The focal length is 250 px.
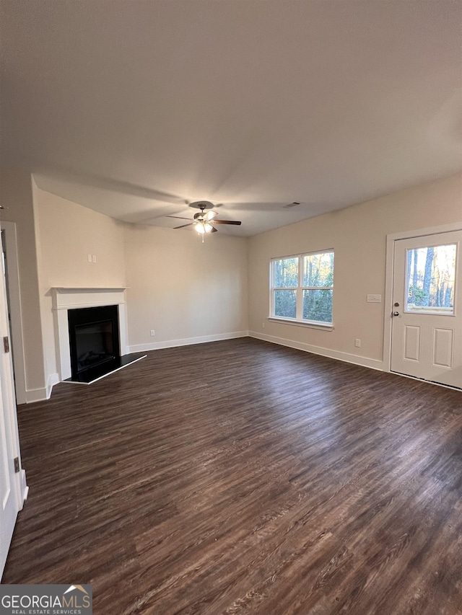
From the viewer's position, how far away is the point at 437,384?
3297mm

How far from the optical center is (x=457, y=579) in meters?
1.14

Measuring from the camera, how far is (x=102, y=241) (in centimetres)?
442

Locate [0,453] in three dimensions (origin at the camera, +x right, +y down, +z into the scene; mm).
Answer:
(-1187, 750, 1263)

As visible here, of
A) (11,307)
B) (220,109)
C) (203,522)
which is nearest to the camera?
(203,522)

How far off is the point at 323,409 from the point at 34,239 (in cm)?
391

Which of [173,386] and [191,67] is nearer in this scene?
[191,67]

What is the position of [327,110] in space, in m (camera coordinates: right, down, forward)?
(0.75, -1.53, 1.91)

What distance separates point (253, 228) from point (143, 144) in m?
3.57

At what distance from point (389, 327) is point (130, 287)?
4799mm

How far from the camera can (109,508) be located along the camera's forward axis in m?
1.52

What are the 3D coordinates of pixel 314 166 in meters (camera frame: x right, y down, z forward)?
(0.95, -1.61, 2.80)

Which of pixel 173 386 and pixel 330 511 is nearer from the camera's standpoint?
pixel 330 511

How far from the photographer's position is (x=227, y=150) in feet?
7.97

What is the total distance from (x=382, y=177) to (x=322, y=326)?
2.66 m

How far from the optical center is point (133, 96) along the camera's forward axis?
5.73 ft

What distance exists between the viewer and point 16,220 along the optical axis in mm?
2824

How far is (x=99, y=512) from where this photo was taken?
1493 mm

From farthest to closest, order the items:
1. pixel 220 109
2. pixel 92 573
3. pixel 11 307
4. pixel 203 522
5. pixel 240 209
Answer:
pixel 240 209 → pixel 11 307 → pixel 220 109 → pixel 203 522 → pixel 92 573

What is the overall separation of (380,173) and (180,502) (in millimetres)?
3882

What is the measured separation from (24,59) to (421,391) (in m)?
4.76

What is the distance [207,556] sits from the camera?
1239mm
